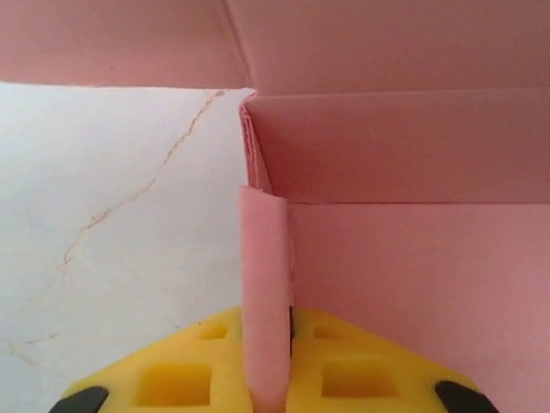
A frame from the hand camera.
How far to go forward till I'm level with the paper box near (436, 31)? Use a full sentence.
Ignoring sideways offset, the paper box is ahead of the fingertips along the gripper's pointing direction by 0.006 m.

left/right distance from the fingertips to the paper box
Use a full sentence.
Laterally, the paper box lies away from the gripper tips by 0.025 m right.

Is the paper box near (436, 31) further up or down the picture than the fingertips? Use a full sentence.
The paper box near (436, 31) is further up in the picture.

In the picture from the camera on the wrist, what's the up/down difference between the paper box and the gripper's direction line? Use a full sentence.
The gripper's vertical error to the paper box, expressed in its own frame, is 0.058 m up.

